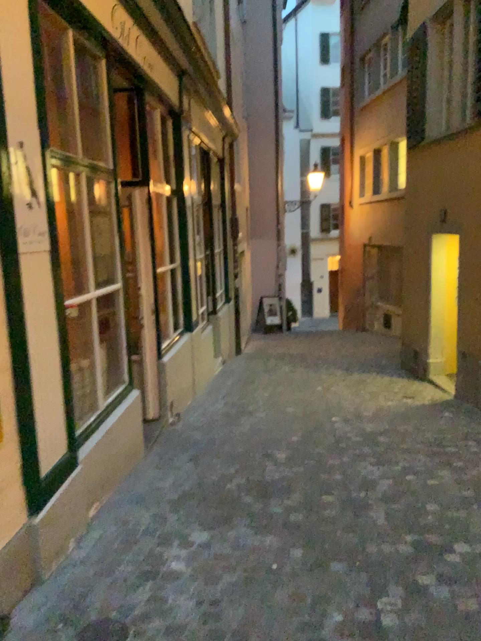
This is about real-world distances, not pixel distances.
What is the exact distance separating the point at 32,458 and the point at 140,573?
2.34 feet

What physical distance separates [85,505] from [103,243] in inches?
66.6

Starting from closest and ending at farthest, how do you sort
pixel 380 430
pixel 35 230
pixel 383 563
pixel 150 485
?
pixel 35 230
pixel 383 563
pixel 150 485
pixel 380 430

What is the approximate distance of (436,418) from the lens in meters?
4.97

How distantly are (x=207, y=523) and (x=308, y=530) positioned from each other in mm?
543

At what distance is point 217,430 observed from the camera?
4.74 metres

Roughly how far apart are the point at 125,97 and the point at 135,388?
2450mm

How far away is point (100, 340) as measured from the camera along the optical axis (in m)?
3.47

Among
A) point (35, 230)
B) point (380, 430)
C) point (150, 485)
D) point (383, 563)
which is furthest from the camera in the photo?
point (380, 430)

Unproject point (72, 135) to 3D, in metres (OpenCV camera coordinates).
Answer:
(-0.84, -0.90, 2.68)

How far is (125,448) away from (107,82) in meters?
2.55

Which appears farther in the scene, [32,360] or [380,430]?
[380,430]

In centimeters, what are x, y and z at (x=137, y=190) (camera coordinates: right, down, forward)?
(-90, -110, 475)

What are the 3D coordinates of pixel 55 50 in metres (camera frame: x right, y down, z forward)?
(-0.87, -1.24, 2.51)

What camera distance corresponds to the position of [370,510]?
10.3ft

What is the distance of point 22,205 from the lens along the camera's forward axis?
7.13 feet

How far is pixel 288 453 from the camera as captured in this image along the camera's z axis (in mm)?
4176

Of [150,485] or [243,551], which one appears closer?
[243,551]

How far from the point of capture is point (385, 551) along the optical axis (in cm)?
266

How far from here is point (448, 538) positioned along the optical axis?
2.77 metres

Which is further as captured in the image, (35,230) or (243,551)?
(243,551)

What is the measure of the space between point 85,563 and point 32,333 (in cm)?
109

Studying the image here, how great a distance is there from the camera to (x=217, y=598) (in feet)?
7.32
